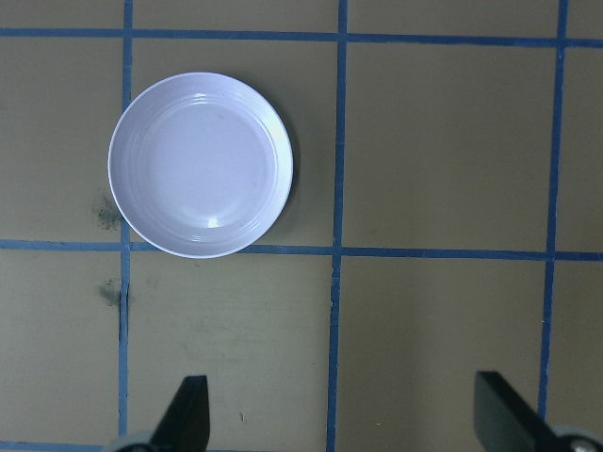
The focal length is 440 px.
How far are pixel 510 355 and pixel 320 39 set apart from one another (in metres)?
0.415

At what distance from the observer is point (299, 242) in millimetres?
491

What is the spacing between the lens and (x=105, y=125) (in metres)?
0.490

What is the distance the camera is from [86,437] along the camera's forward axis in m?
0.501

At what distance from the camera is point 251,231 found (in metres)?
0.476

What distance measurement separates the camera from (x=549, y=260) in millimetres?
488

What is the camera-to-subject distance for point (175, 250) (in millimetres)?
468

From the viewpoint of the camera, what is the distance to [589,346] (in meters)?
0.491

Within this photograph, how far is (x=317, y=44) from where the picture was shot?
48.4 centimetres

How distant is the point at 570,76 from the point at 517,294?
24.9cm

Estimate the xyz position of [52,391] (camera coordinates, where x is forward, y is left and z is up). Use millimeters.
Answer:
(500, 294, -194)

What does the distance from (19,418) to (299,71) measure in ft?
1.684

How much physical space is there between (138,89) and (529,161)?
17.50 inches

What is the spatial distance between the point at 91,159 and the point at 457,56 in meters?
0.425

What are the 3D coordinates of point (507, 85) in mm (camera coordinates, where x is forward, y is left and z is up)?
(483, -223, 154)

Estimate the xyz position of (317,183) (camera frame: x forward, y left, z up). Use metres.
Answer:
(0.489, -0.013, 0.045)

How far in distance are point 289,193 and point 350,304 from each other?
14.3 centimetres

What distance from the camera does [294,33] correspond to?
1.588 feet
